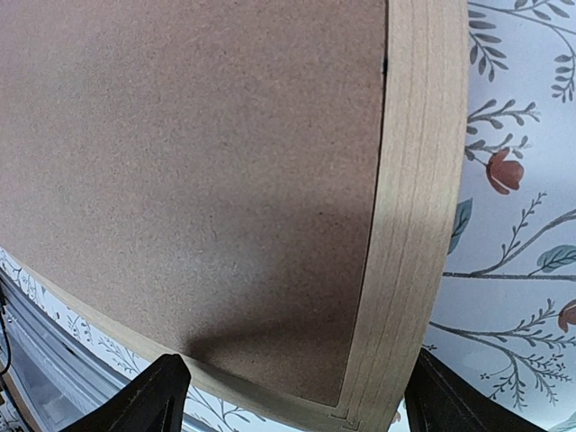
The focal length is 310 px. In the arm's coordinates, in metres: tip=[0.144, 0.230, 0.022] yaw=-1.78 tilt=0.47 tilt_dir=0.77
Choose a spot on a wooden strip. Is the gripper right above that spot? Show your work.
Wooden strip: at (427, 81)
Spot straight below the gripper: (293, 371)
Gap right in the picture ≈ 0.037 m
Gap up in the picture ≈ 0.086 m
Picture right, in the arm's axes = (cos(yaw), sin(yaw)) = (cos(-1.78), sin(-1.78)) = (-0.208, -0.978)
Picture up, in the arm's axes = (-sin(yaw), cos(yaw)) = (0.978, -0.208)
Move = gap right × picture right + gap up × picture up = 0.037 × (-0.208, -0.978) + 0.086 × (0.978, -0.208) = (0.076, -0.054) m
Goal = tip + move = (0.144, 0.230) + (0.076, -0.054) = (0.220, 0.176) m
Distance to move = √(0.076² + (-0.054)²) = 0.093 m
Lined up (within 0.02 m)? 0.093 ≥ 0.02, so no
